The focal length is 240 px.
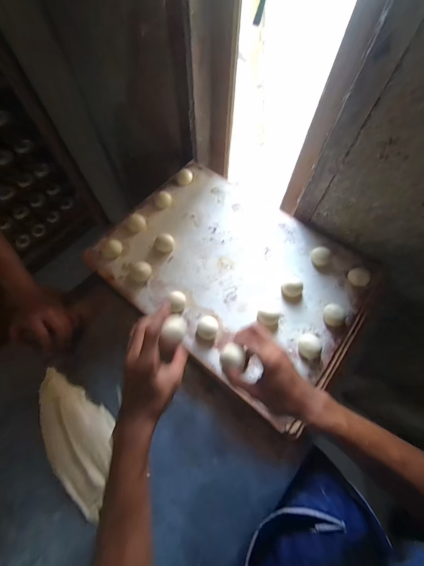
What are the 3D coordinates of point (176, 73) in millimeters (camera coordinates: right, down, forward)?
(-85, -498, 560)

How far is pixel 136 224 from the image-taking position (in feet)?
1.95

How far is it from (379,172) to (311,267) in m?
0.22

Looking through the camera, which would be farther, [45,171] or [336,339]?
[45,171]

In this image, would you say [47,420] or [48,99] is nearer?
[47,420]

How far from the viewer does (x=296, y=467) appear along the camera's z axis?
17.64 inches

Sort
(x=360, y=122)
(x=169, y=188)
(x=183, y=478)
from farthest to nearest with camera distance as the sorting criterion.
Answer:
(x=169, y=188) > (x=183, y=478) > (x=360, y=122)

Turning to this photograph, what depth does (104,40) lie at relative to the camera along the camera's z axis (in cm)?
62.0

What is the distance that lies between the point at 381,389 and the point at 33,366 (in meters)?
1.17

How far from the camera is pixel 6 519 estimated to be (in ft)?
1.36

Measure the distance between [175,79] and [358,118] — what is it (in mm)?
439

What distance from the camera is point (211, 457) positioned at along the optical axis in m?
0.46

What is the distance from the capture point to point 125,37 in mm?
575

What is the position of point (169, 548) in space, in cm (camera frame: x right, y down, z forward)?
(-7.3, 45.6, 40.5)

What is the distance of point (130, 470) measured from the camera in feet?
0.91

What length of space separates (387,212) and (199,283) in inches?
16.09

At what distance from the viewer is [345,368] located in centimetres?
103.3

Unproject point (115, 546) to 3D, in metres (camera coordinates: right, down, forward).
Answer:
(-0.103, 0.281, 0.251)

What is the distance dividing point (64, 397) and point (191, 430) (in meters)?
0.26

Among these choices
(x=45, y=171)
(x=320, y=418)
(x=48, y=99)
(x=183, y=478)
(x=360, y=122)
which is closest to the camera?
(x=320, y=418)

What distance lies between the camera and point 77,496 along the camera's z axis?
0.42 meters

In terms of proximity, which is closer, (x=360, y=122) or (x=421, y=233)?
(x=360, y=122)

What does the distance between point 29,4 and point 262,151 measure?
3.655ft
